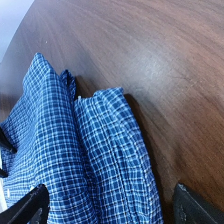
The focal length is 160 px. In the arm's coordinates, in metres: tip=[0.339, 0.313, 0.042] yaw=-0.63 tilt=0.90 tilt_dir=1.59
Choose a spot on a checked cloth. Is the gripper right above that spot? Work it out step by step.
Checked cloth: pixel (106, 154)
Spot straight below the gripper: (127, 189)
Gap right in the picture ≈ -0.016 m
Gap up in the picture ≈ 0.027 m
Picture right, in the arm's axes = (cos(yaw), sin(yaw)) = (cos(-0.63), sin(-0.63)) = (0.808, -0.589)
Picture up, in the arm's axes = (-sin(yaw), cos(yaw)) = (0.589, 0.808)
Move = gap right · picture right + gap up · picture up = -0.016 · (0.808, -0.589) + 0.027 · (0.589, 0.808) = (0.003, 0.031) m
Goal = tip + move = (0.339, 0.313) + (0.003, 0.031) = (0.342, 0.344) m
Distance to move = √(0.003² + 0.031²) = 0.031 m
Lined up (within 0.02 m)? 0.031 ≥ 0.02, so no
